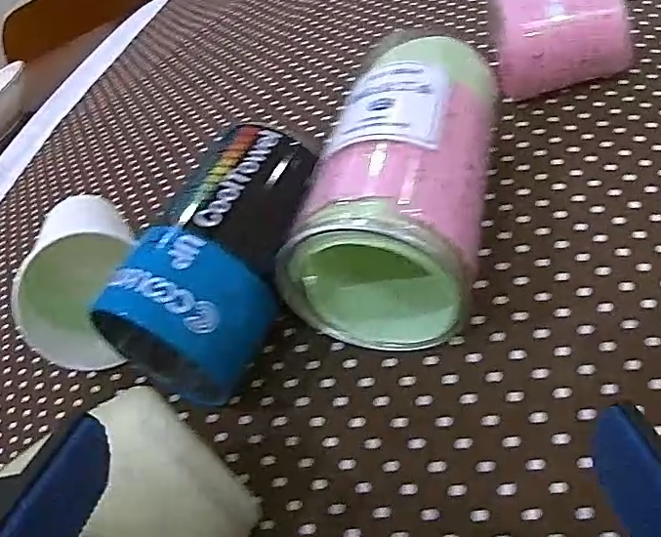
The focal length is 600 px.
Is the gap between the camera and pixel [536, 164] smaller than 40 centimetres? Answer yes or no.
Yes.
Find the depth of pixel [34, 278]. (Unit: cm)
25.6 centimetres.
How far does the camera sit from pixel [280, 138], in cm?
25.4 centimetres.
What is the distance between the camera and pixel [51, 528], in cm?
9.0 centimetres.
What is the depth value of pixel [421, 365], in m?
0.219 metres.
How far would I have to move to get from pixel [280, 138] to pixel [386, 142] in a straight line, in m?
0.061 metres.
